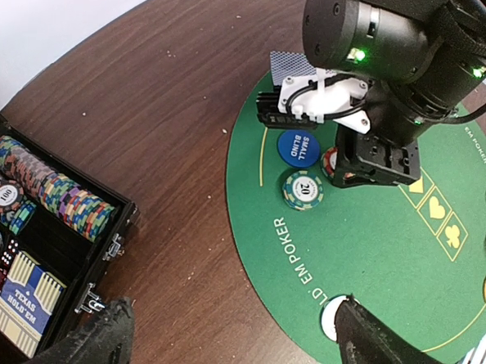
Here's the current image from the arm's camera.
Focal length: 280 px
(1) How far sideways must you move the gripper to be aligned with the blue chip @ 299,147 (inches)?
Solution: 2.8 in to the right
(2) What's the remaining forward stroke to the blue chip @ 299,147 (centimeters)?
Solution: 22.3 cm
